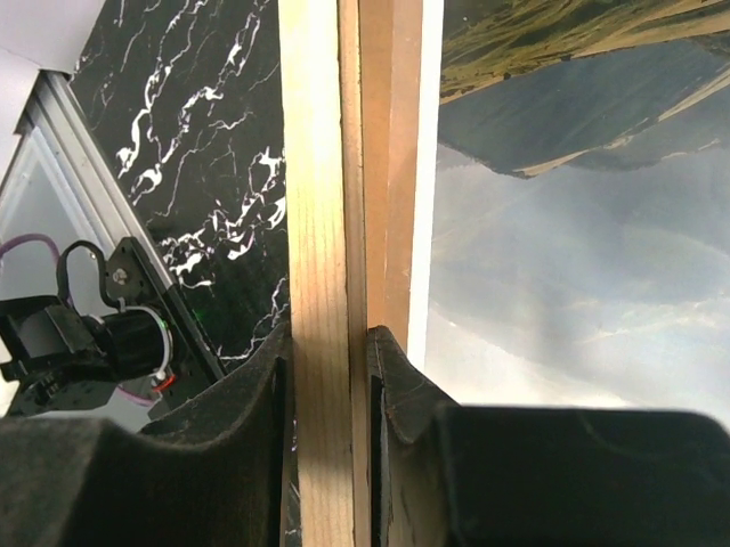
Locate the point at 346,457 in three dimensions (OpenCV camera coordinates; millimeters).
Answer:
(-5, 49, 129)

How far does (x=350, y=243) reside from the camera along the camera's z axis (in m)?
0.125

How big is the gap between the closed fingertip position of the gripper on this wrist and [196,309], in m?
0.319

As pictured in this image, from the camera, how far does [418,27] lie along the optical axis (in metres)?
0.291

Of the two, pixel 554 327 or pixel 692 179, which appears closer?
pixel 692 179

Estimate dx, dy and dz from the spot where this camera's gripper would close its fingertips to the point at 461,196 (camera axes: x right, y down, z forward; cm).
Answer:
(6.6, -6.4, 14.1)

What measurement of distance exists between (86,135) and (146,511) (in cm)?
54.3

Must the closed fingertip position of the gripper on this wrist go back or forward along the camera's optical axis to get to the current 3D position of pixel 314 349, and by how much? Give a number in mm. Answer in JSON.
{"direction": "back", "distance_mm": 20}

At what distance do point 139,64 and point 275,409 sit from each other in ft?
1.430

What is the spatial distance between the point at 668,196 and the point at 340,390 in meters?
0.197

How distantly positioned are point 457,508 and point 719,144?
0.825 ft

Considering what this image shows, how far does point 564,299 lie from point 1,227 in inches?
26.57

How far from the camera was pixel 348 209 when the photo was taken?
12.3cm

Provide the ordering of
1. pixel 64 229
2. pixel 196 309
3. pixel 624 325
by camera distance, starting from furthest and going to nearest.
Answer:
pixel 64 229, pixel 196 309, pixel 624 325

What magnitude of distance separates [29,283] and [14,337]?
0.307m

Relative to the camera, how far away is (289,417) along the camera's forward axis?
0.388 ft

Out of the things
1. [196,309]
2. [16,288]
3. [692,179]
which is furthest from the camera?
[16,288]

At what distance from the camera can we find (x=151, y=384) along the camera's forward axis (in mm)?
486

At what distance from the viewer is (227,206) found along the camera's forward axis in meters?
0.398

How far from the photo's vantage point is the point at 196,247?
425mm

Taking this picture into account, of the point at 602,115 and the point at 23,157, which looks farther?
the point at 23,157

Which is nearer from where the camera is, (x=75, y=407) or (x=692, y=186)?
(x=692, y=186)

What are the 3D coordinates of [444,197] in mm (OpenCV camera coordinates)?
(47, -45, 295)

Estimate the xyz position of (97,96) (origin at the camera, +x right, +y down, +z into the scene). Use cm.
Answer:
(-26.0, -17.2, 47.5)

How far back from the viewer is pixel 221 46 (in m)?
0.380

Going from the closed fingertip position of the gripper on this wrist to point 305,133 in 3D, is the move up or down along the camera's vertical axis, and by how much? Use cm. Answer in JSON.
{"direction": "up", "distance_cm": 5.3}

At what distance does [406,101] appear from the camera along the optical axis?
0.985 ft
